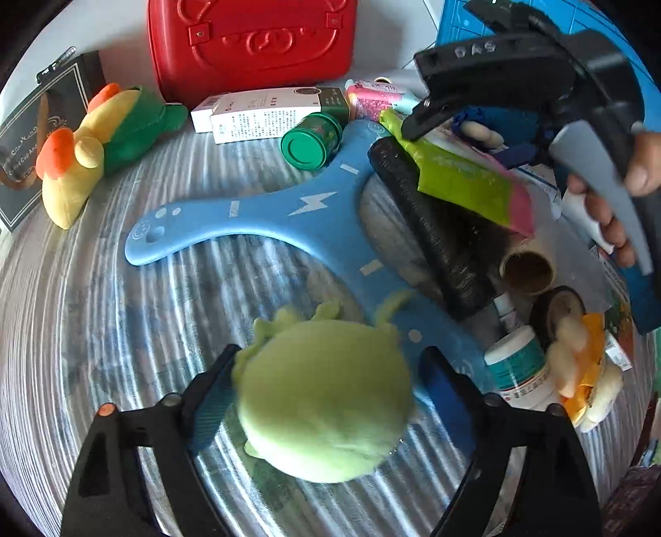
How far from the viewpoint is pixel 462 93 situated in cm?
9.1

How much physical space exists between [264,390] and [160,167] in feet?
0.803

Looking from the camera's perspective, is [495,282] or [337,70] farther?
[337,70]

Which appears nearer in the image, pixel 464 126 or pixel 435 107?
pixel 435 107

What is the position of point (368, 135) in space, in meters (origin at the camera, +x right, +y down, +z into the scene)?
(0.036, -0.136, 0.209)

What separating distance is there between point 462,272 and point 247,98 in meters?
0.265

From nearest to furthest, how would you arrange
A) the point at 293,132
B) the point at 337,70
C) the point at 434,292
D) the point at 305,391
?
1. the point at 305,391
2. the point at 434,292
3. the point at 293,132
4. the point at 337,70

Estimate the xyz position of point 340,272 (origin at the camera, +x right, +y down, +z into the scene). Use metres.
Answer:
(0.006, -0.004, 0.142)

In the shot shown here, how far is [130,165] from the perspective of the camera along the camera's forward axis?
0.203 meters

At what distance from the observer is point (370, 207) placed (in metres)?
0.181

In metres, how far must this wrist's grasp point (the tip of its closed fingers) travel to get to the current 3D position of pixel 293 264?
0.052

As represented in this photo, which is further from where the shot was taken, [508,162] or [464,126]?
[464,126]

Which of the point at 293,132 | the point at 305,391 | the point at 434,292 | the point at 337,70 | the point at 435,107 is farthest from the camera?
the point at 337,70

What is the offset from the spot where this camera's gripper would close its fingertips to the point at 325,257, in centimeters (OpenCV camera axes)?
(-0.2, -4.8, 1.5)

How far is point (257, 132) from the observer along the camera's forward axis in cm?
21.4

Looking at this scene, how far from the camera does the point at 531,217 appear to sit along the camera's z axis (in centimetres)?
12.9

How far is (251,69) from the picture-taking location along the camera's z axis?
0.771ft

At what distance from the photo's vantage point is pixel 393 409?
0.082 metres

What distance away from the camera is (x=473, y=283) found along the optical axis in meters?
0.123

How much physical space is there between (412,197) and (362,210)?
0.038 metres

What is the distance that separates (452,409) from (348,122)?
25.1 cm

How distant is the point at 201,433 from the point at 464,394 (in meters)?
0.090

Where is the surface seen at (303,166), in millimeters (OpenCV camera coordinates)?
(-21, -92, 191)

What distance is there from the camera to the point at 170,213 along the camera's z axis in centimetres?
15.3

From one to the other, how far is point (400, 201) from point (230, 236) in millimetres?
118

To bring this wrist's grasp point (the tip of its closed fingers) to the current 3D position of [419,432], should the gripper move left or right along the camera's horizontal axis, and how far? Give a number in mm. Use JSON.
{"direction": "right", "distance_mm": 46}

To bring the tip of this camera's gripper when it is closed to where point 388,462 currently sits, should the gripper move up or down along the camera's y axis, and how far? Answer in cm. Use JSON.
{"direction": "down", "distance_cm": 5.4}
